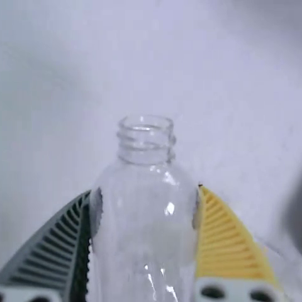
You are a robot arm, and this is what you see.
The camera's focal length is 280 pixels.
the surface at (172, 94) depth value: 30.6 centimeters
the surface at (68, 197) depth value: 27.9 centimeters
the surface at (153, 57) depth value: 31.4 centimeters
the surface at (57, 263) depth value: 9.7 centimeters
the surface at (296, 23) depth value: 32.9 centimeters
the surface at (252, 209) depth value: 28.5 centimeters
